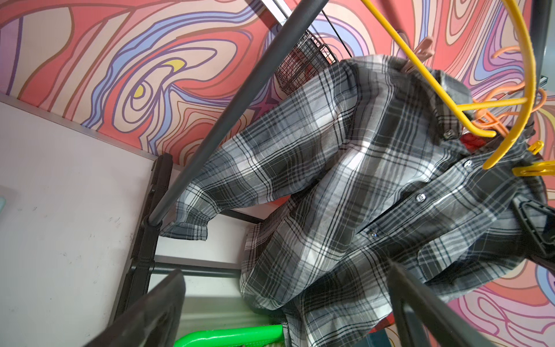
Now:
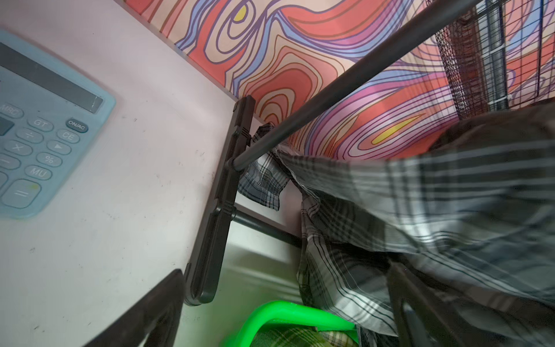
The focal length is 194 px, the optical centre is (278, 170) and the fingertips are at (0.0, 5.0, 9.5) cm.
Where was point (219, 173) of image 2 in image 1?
[136, 233]
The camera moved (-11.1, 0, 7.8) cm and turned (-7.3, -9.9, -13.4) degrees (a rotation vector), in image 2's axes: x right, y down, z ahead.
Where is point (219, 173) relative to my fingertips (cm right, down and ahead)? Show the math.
Match in image 1: (136, 233)
Lens distortion: small
With the camera's turn undone = (136, 233) rotated by (7.3, 9.9, 13.4) degrees = (178, 175)
Parallax in x = 178 - 219 = -41 px
Pixels from centre = 178 - 278 = -100 px
Depth = (focal length · move right - pixels from centre · move ahead) / parallax = (194 · (-11.1) - (-100) · 7.8) / (-41) = (-2153.4 - (-780)) / (-41) = -1373.4 / (-41) = 33.5 cm
Right of the camera = (x - centre x) · depth / focal length = (219 - 278) · 33.5 / 194 = -10.2 cm
Down from the camera = (y - centre y) · depth / focal length = (173 - 170) · 33.5 / 194 = 0.5 cm
From the fingertips = (right, down, depth) - fingertips = (-10.2, 0.5, 33.5) - (0.0, 5.0, 9.5) = (-10.2, -4.5, 24.0) cm
Between the fingers? no
